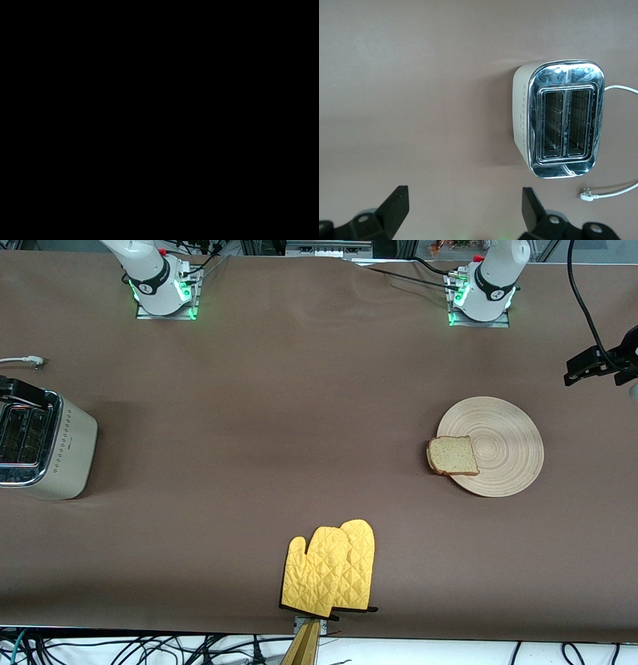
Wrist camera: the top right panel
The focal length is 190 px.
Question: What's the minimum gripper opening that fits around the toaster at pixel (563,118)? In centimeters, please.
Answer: 15.2 cm.

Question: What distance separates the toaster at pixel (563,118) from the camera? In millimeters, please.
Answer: 385 mm.

